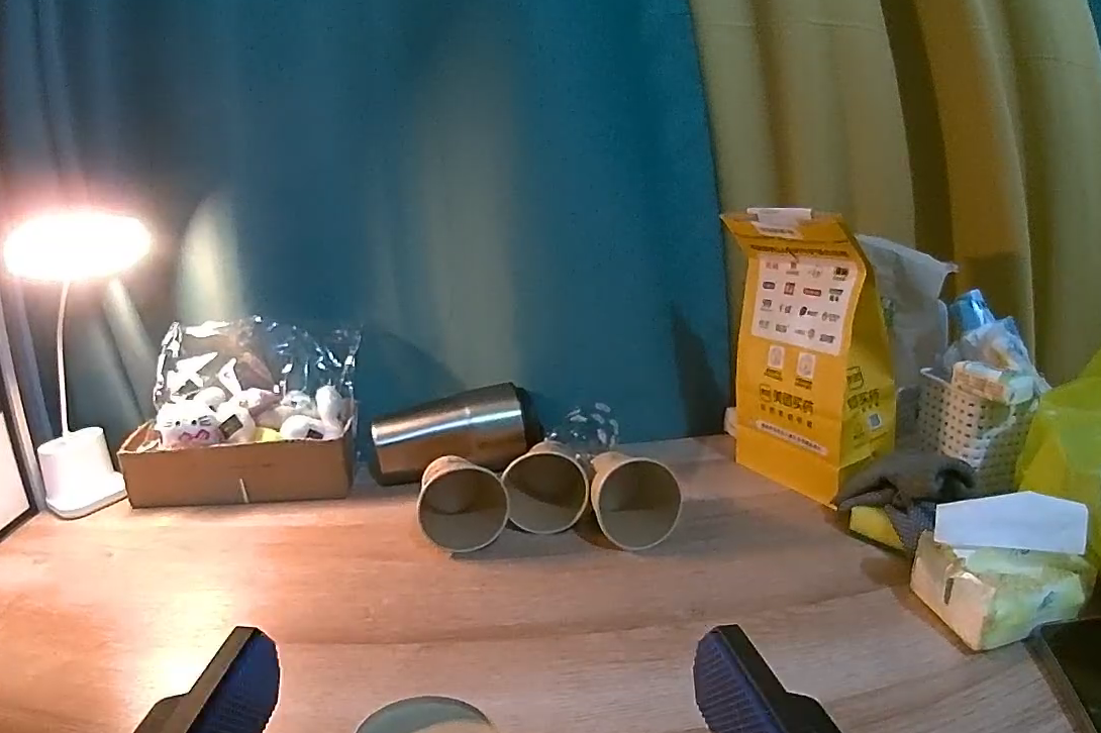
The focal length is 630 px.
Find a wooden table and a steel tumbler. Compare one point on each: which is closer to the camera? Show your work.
Wooden table: pixel (597, 610), depth ≈ 41.7 cm
Steel tumbler: pixel (451, 433), depth ≈ 62.5 cm
Compare the depths: 41.7 < 62.5
Closer: wooden table
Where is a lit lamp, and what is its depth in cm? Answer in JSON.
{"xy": [77, 256], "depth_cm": 52.5}
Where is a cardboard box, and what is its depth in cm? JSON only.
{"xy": [238, 463], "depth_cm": 59.8}
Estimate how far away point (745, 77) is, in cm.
56.7
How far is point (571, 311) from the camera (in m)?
0.669
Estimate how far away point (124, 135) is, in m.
0.552
